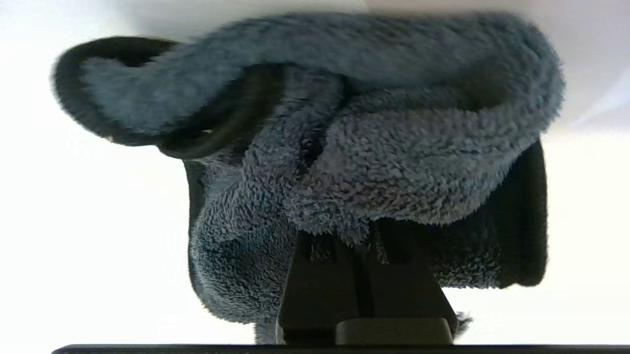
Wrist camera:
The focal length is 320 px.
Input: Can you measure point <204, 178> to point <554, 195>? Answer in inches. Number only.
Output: 5.5
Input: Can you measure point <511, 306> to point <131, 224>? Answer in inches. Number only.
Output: 7.3
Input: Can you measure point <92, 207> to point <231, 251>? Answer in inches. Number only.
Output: 3.6
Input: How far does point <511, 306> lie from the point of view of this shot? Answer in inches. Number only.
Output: 5.6
